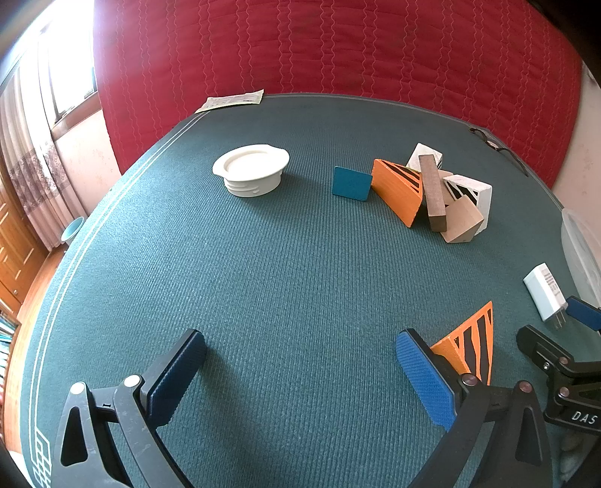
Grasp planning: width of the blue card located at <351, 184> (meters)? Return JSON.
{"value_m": 0.030}
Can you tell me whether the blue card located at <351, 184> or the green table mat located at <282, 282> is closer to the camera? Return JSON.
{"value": "green table mat"}
